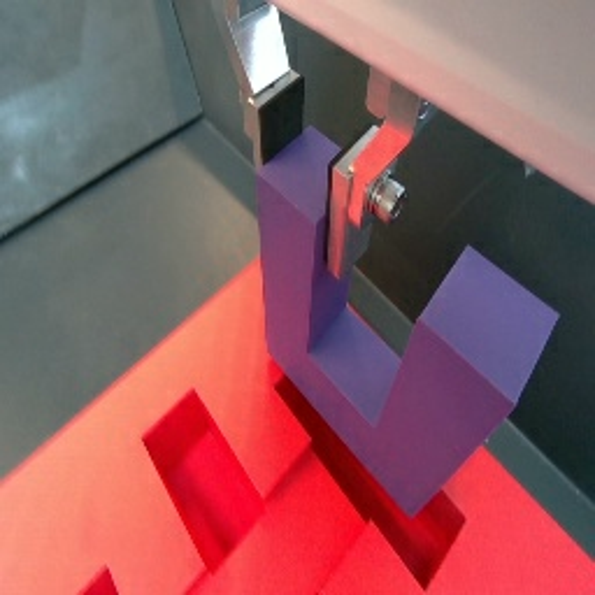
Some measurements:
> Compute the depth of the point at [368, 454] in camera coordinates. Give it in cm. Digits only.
18.3
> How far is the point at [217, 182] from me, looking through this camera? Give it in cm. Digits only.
37.1
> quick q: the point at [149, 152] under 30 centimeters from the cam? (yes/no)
no
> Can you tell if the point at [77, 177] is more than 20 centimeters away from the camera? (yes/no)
yes
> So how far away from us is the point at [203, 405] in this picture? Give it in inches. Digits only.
8.2
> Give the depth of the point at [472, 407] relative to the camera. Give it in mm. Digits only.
111
